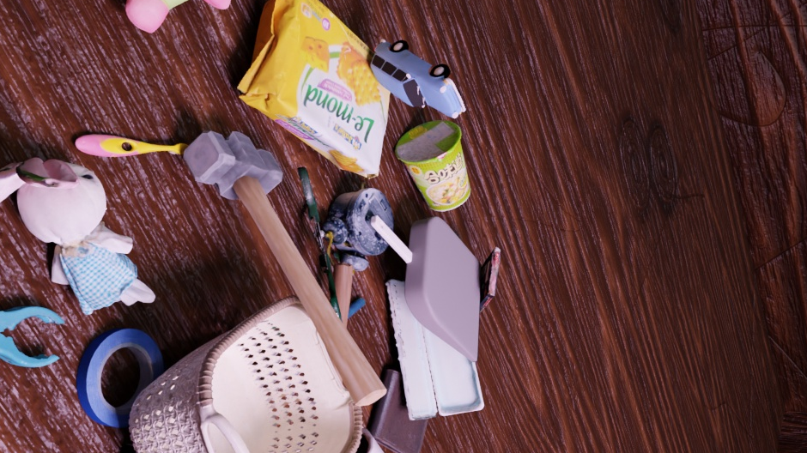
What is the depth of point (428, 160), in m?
1.110
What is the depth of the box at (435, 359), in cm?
111.4
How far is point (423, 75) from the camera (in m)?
0.939
